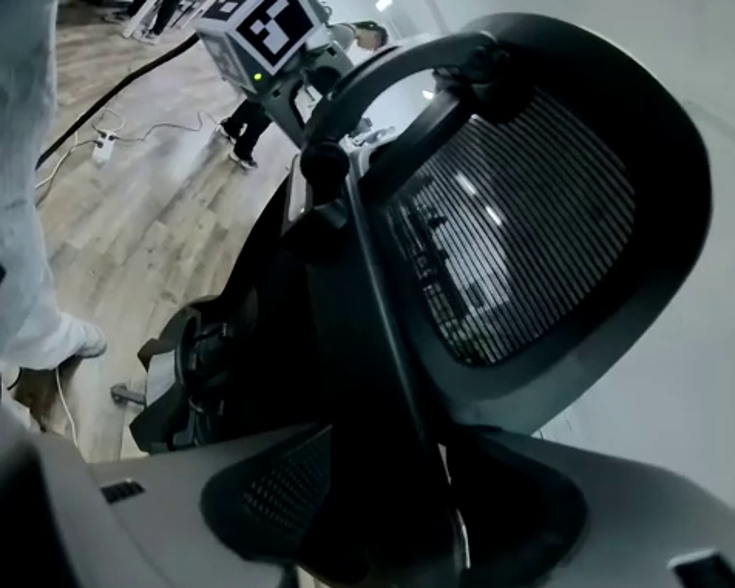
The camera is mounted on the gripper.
(1) Who is nearer to the camera, pixel <212, 267> or pixel <204, 167>?
Solution: Pixel <212, 267>.
(2) Who is nearer to the camera, pixel <224, 206> or pixel <199, 213>?
Solution: Pixel <199, 213>.
(3) Who is nearer to the camera, pixel <255, 165> or pixel <209, 221>?
Solution: Pixel <209, 221>.
(4) camera to pixel <212, 133> distance pls
Solution: 1.54 m.
